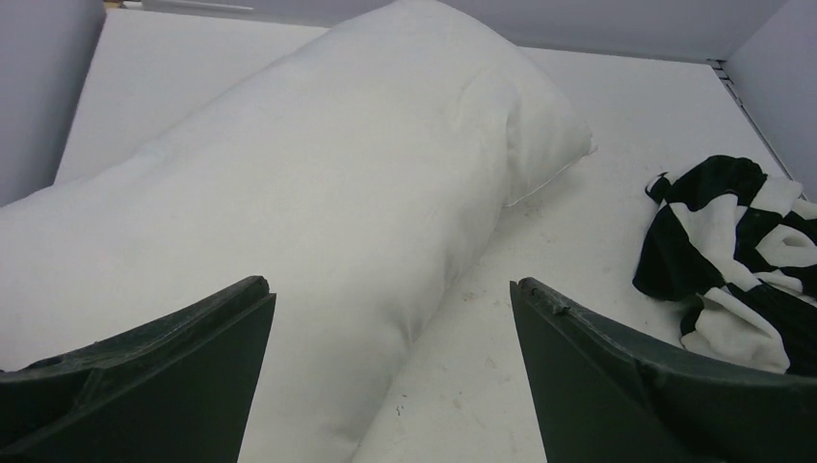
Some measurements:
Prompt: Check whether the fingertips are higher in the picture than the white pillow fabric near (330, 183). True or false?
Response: False.

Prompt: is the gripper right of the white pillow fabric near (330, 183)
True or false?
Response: true

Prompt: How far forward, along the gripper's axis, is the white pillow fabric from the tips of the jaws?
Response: About 14 cm.

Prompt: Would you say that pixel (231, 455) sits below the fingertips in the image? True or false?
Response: True.

